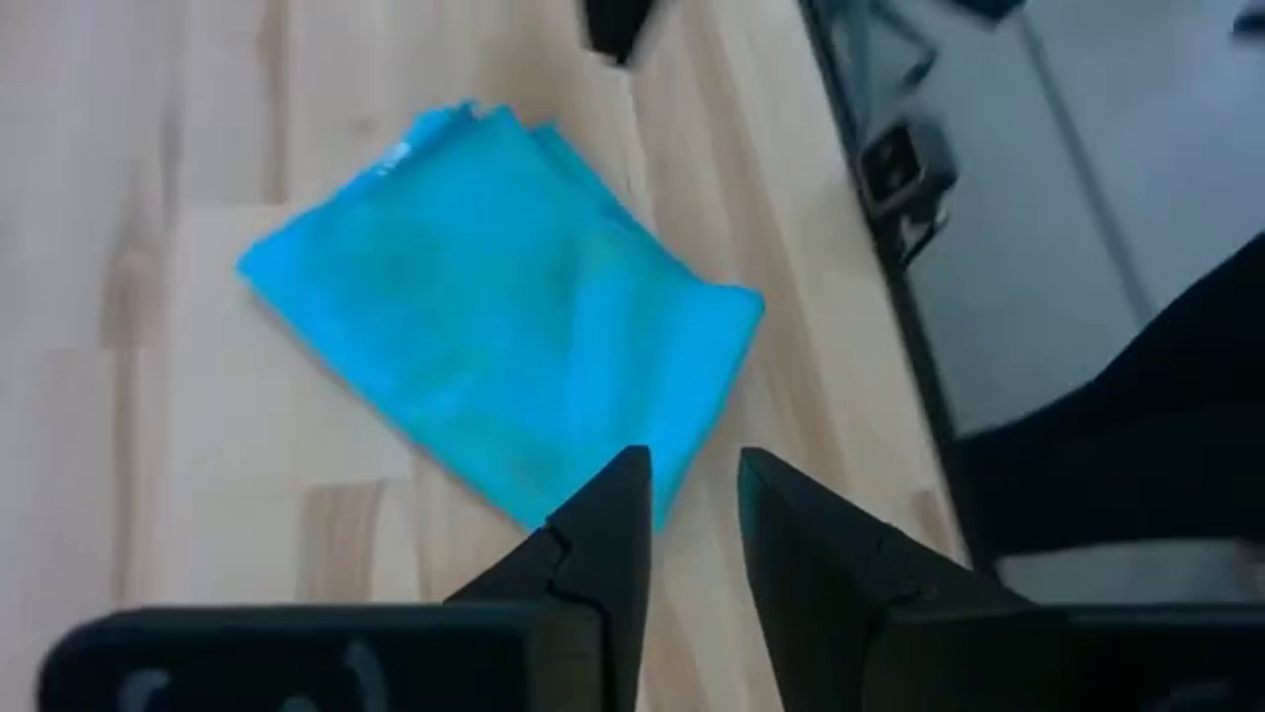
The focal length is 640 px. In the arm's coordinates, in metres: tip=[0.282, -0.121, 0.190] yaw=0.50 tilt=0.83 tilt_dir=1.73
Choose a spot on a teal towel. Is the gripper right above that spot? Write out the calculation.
Teal towel: at (471, 283)
Where the gripper would land: (512, 578)
Offset right in the picture ≈ -0.032 m
Offset up in the picture ≈ 0.119 m
Picture right, in the arm's axes = (cos(yaw), sin(yaw)) = (cos(0.50), sin(0.50)) = (0.878, 0.479)
Picture up, in the arm's axes = (-sin(yaw), cos(yaw)) = (-0.479, 0.878)
Move = offset right * picture right + offset up * picture up = -0.032 * (0.878, 0.479) + 0.119 * (-0.479, 0.878) = (-0.085, 0.089) m
New position = tip + move = (0.282, -0.121) + (-0.085, 0.089) = (0.197, -0.032) m
Length of the move = sqrt((-0.085)^2 + 0.089^2) = 0.123 m
Lined up (within 0.02 m)? 0.123 >= 0.02, so no
